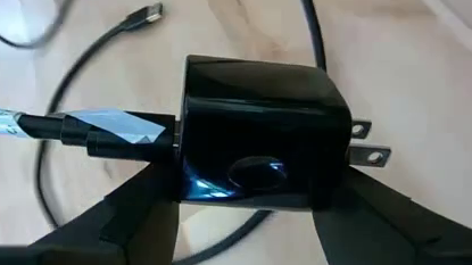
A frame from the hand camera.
Query: How wide does the hand have to open to take the small black connector block near (265, 130) (cm)? Digits only.
Result: 3.9
Query: what is distance of the small black connector block near (265, 130) to the camera
In cm, please. Digits only.
Result: 8.4
